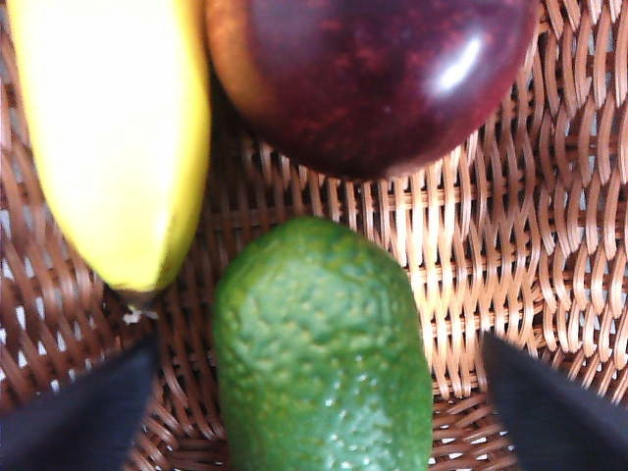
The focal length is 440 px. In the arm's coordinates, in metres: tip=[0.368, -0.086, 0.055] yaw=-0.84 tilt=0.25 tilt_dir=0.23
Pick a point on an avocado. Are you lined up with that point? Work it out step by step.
Avocado: pixel (320, 353)
Spot straight below the gripper: (324, 342)
Gap right in the picture: about -0.005 m
Gap up in the picture: about 0.010 m (measured in the arm's xy plane; from this camera angle, the point appears below the landing spot)
Picture right, in the arm's axes = (cos(yaw), sin(yaw)) = (cos(-0.84), sin(-0.84)) = (0.667, -0.745)
Picture up, in the arm's axes = (-sin(yaw), cos(yaw)) = (0.745, 0.667)
Move = gap right * picture right + gap up * picture up = -0.005 * (0.667, -0.745) + 0.010 * (0.745, 0.667) = (0.004, 0.010) m
New position = tip + move = (0.368, -0.086) + (0.004, 0.010) = (0.372, -0.076) m
Distance to move = sqrt(0.004^2 + 0.010^2) = 0.011 m
Lined up (within 0.02 m)? 0.011 < 0.02, so yes
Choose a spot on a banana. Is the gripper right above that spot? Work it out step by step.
Banana: pixel (119, 136)
Spot straight below the gripper: (324, 342)
Gap right in the picture: about -0.046 m
Gap up in the picture: about 0.055 m
Picture right, in the arm's axes = (cos(yaw), sin(yaw)) = (cos(-0.84), sin(-0.84)) = (0.667, -0.745)
Picture up, in the arm's axes = (-sin(yaw), cos(yaw)) = (0.745, 0.667)
Move = gap right * picture right + gap up * picture up = -0.046 * (0.667, -0.745) + 0.055 * (0.745, 0.667) = (0.010, 0.071) m
New position = tip + move = (0.368, -0.086) + (0.010, 0.071) = (0.378, -0.015) m
Distance to move = sqrt(0.010^2 + 0.071^2) = 0.072 m
Lined up (within 0.02 m)? 0.072 >= 0.02, so no
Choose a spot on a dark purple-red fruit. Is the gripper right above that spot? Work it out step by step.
Dark purple-red fruit: pixel (373, 79)
Spot straight below the gripper: (324, 342)
Gap right in the picture: about 0.005 m
Gap up in the picture: about 0.063 m
Picture right, in the arm's axes = (cos(yaw), sin(yaw)) = (cos(-0.84), sin(-0.84)) = (0.667, -0.745)
Picture up, in the arm's axes = (-sin(yaw), cos(yaw)) = (0.745, 0.667)
Move = gap right * picture right + gap up * picture up = 0.005 * (0.667, -0.745) + 0.063 * (0.745, 0.667) = (0.050, 0.038) m
New position = tip + move = (0.368, -0.086) + (0.050, 0.038) = (0.418, -0.048) m
Distance to move = sqrt(0.050^2 + 0.038^2) = 0.063 m
Lined up (within 0.02 m)? 0.063 >= 0.02, so no
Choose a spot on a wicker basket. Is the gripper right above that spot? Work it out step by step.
Wicker basket: pixel (510, 244)
Spot straight below the gripper: (324, 342)
Gap right in the picture: about 0.068 m
Gap up in the picture: about 0.021 m
Picture right, in the arm's axes = (cos(yaw), sin(yaw)) = (cos(-0.84), sin(-0.84)) = (0.667, -0.745)
Picture up, in the arm's axes = (-sin(yaw), cos(yaw)) = (0.745, 0.667)
Move = gap right * picture right + gap up * picture up = 0.068 * (0.667, -0.745) + 0.021 * (0.745, 0.667) = (0.061, -0.037) m
New position = tip + move = (0.368, -0.086) + (0.061, -0.037) = (0.429, -0.123) m
Distance to move = sqrt(0.061^2 + (-0.037)^2) = 0.071 m
Lined up (within 0.02 m)? 0.071 >= 0.02, so no
